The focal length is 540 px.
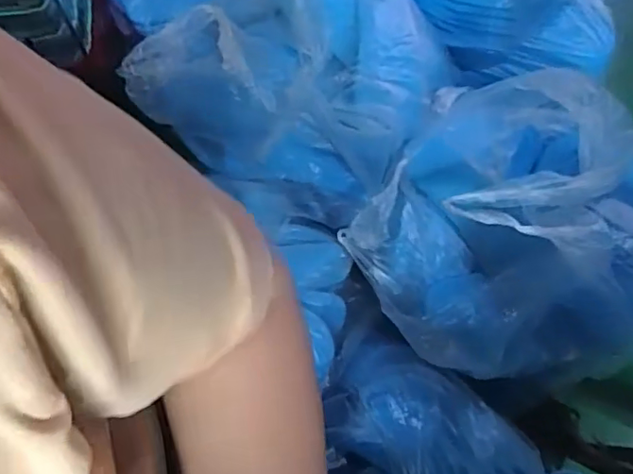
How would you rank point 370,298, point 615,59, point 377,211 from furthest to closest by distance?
point 615,59 > point 370,298 > point 377,211

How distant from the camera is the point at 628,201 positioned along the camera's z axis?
641mm

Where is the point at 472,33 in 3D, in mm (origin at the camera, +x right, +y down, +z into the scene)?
(214, -279, 745)

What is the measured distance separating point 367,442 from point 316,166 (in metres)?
0.332

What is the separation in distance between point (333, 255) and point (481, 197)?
0.251 m

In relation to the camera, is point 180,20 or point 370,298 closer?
point 180,20

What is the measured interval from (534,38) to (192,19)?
48.2 cm

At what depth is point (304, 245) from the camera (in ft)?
2.303

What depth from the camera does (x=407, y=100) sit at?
24.62 inches

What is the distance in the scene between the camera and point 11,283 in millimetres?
117

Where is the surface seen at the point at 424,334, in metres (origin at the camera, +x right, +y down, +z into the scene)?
(0.116, 0.105, 0.583)

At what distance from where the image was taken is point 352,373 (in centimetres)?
64.8

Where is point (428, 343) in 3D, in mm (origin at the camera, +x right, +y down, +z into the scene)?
(121, 115, 587)

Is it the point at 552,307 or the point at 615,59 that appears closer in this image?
the point at 552,307

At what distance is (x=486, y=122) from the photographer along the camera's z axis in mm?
673

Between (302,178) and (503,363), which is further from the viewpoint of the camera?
(302,178)

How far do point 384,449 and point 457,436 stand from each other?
3.35 inches

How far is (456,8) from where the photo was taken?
73.6 centimetres

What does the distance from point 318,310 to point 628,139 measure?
1.334 feet

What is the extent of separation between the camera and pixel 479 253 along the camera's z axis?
63.7cm

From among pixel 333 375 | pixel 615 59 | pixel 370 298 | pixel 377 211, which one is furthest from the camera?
pixel 615 59

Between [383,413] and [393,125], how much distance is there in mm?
329

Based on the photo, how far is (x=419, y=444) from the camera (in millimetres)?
609
